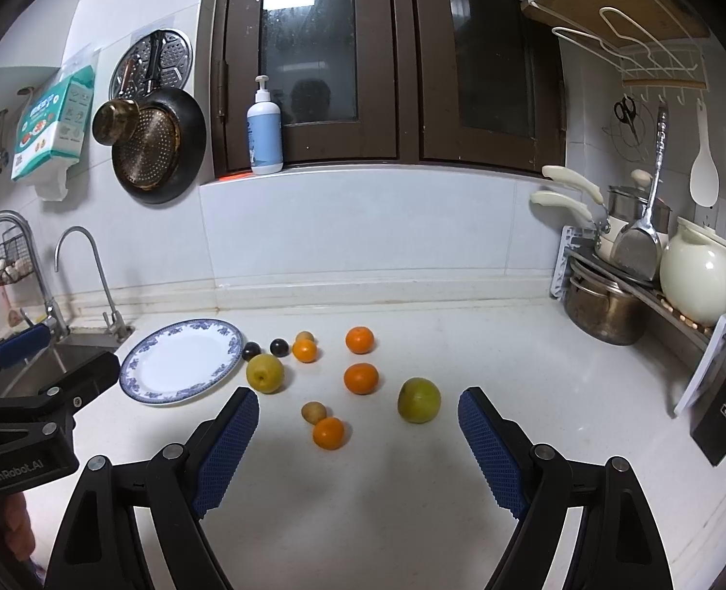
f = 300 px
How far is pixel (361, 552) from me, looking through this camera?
I'd estimate 17.4 cm.
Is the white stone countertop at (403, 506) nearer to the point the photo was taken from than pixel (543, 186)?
yes
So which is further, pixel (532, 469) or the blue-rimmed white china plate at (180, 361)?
Probably the blue-rimmed white china plate at (180, 361).
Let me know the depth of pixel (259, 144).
Roughly 44.9 cm from the viewpoint.
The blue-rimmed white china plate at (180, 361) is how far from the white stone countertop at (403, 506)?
Estimated: 37.8 cm.
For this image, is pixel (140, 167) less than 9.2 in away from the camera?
no
